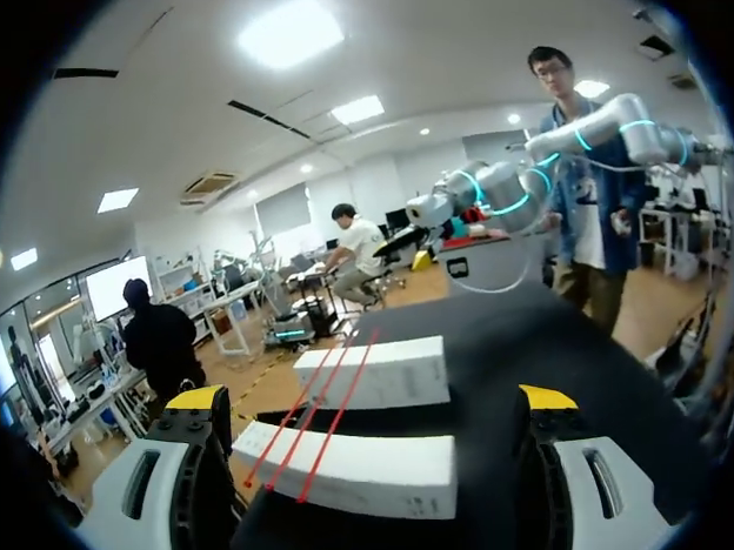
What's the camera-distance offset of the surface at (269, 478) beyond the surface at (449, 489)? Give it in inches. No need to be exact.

3

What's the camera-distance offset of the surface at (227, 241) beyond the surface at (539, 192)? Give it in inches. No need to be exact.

183

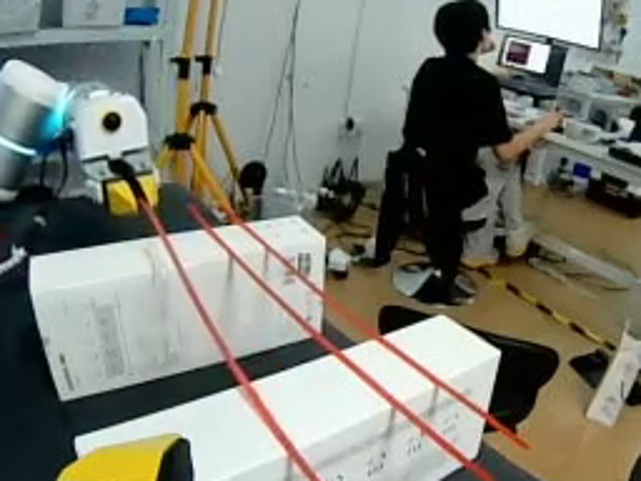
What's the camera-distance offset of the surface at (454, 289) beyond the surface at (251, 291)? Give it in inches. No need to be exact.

66

